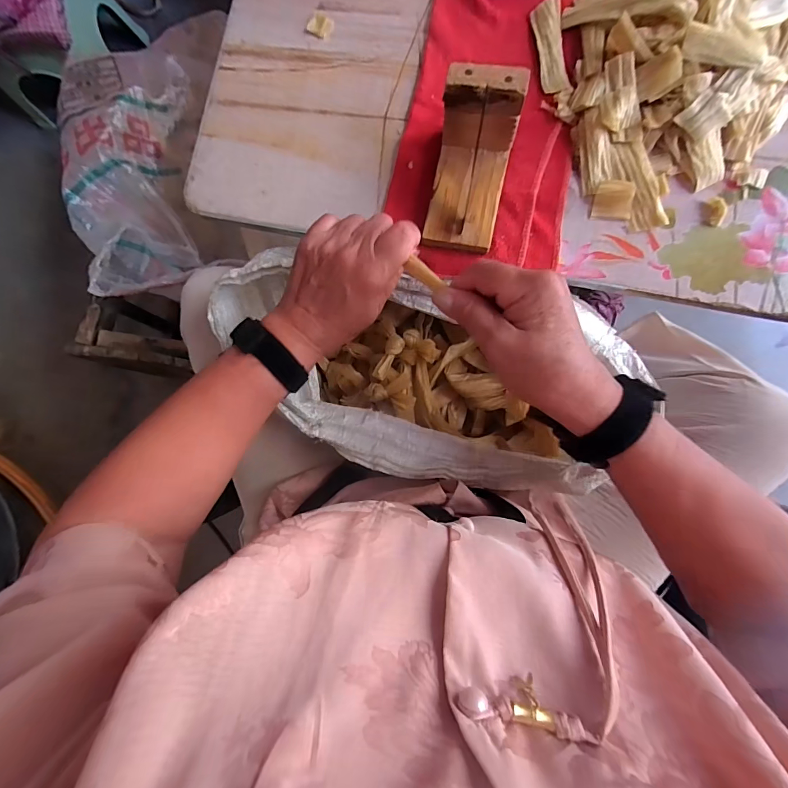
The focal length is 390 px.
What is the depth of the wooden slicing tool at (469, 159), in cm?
31.6
